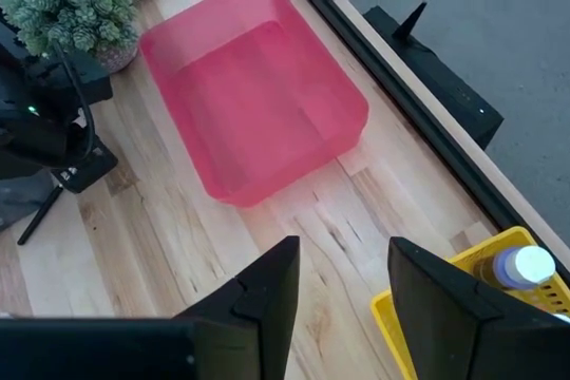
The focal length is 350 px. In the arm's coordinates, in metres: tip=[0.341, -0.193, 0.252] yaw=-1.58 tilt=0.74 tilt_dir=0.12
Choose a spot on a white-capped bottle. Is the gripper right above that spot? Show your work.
White-capped bottle: at (524, 266)
Spot straight below the gripper: (354, 302)
Gap right in the image ≈ 0.126 m
Gap up in the image ≈ 0.018 m
Image right, in the arm's axes = (cos(yaw), sin(yaw)) = (cos(-1.58), sin(-1.58)) = (-0.009, -1.000)
Image up, in the arm's axes = (-sin(yaw), cos(yaw)) = (1.000, -0.009)
Move = gap right * image right + gap up * image up = 0.126 * (-0.009, -1.000) + 0.018 * (1.000, -0.009) = (0.017, -0.126) m
New position = tip + move = (0.341, -0.193) + (0.017, -0.126) = (0.358, -0.319) m
Length of the move = sqrt(0.017^2 + (-0.126)^2) = 0.127 m
Lined up (within 0.02 m)? 0.127 >= 0.02, so no
